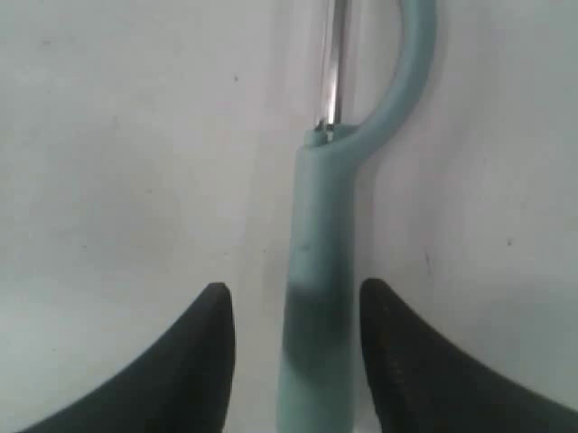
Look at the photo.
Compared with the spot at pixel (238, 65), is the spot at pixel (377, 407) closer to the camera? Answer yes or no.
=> yes
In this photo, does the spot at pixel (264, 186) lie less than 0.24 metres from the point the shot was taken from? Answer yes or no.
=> yes
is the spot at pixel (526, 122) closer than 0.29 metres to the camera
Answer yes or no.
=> yes
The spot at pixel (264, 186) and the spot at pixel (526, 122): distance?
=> 0.079 metres
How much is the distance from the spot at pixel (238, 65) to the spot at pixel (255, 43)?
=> 0.008 metres
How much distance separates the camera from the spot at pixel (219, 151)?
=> 0.134 metres
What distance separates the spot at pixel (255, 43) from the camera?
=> 0.128 metres
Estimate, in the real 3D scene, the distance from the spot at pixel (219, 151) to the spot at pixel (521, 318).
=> 0.108 metres
